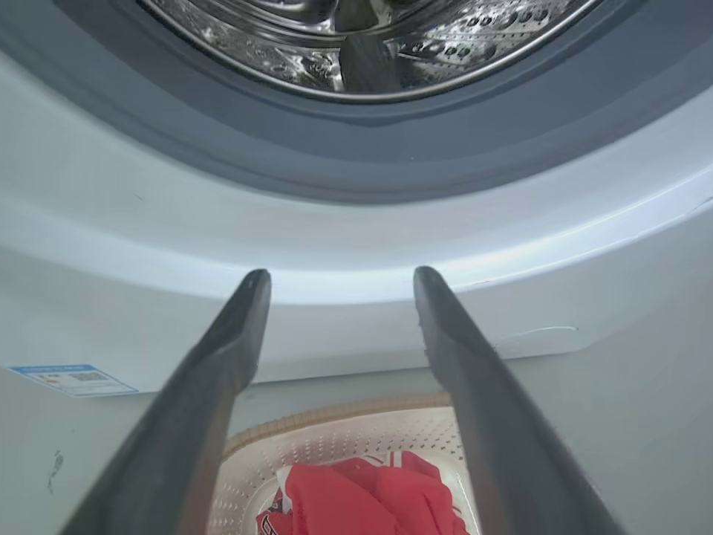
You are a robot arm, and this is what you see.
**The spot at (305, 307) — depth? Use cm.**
About 25.8cm

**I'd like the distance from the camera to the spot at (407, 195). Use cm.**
About 20.2cm

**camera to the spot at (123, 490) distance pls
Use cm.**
About 5.4cm

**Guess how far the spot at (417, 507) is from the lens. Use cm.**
About 33.1cm

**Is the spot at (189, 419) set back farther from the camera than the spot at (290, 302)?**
No

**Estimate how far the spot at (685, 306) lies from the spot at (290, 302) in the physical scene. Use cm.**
About 64.9cm

